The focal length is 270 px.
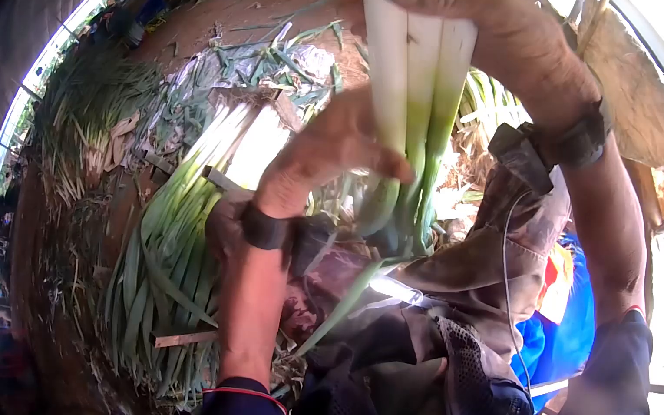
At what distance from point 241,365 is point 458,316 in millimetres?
353

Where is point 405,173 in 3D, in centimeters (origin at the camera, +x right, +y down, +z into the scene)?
(5.6, -2.6, 20.0)

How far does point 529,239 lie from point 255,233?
0.373m

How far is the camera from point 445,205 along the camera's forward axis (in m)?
0.800

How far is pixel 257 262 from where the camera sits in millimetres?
267

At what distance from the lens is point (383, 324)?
407 millimetres

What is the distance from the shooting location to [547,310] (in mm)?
541

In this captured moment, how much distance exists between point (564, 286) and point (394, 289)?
60.3 cm

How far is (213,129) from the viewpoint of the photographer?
703mm

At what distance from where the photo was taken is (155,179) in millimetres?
627

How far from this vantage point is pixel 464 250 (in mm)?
408

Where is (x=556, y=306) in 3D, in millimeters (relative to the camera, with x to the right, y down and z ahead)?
(648, 293, 533)

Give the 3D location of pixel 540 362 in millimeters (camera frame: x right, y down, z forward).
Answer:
(616, 471, 515)

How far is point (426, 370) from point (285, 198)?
0.967 feet

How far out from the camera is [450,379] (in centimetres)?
25.7

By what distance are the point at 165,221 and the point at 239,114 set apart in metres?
0.366

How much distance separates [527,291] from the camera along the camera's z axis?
32.7 cm
